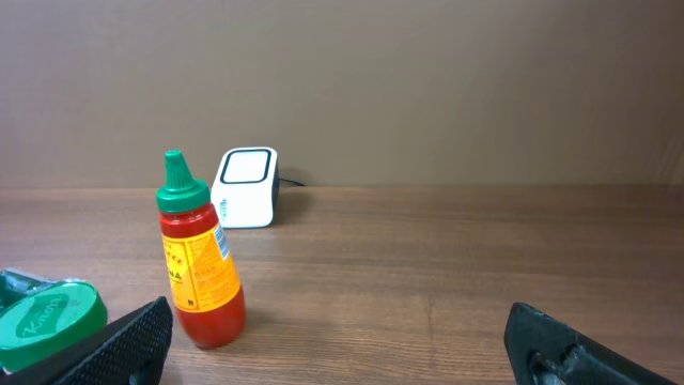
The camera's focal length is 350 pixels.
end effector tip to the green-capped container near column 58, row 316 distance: 26.3 cm
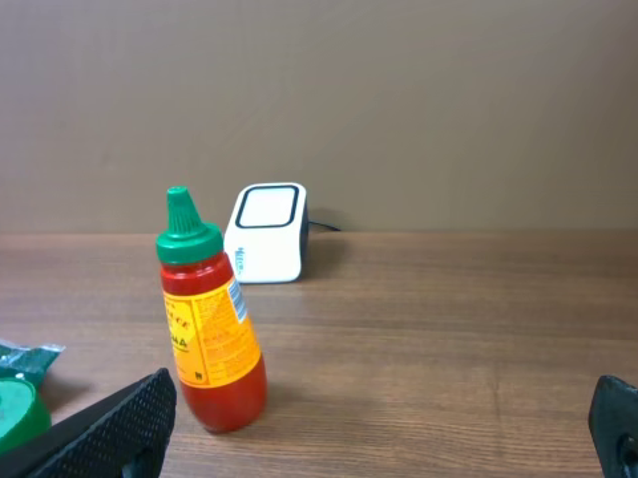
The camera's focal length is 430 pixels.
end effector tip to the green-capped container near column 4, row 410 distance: 26.2 cm
